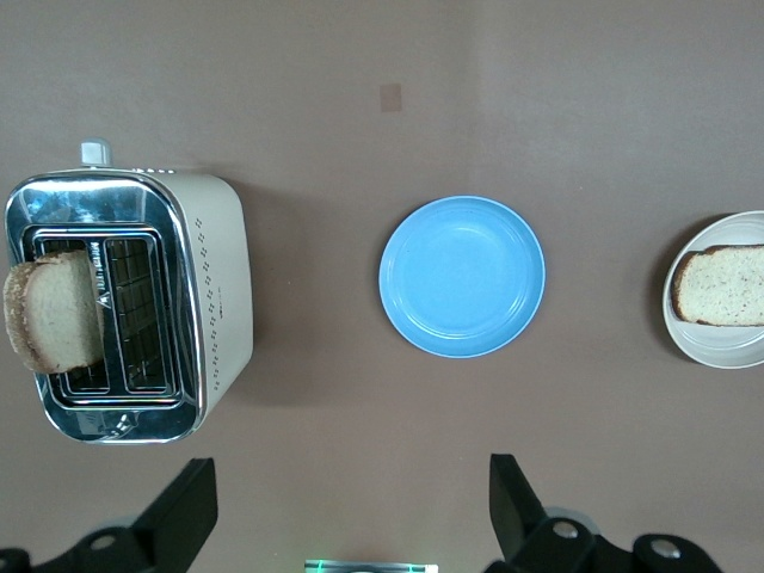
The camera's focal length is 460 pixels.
- Suppose the arm on whichever side of the frame is closer handles the toaster. Is that the right-side arm?
- No.
- Which way, right or left, should you tell someone standing in front of the camera and facing it to turn so the toaster is straight ahead?
- Right.
